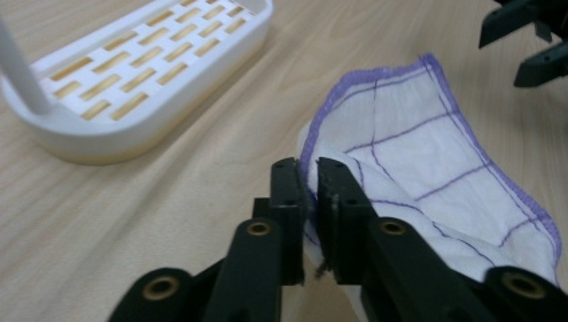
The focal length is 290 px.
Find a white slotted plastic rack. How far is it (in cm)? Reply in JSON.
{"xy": [125, 81], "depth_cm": 14.9}
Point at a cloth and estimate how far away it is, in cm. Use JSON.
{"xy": [389, 126], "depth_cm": 19.2}
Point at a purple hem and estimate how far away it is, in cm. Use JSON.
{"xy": [355, 77], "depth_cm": 17.8}
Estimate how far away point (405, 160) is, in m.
0.19
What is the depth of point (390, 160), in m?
0.18
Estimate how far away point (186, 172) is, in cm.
14.6
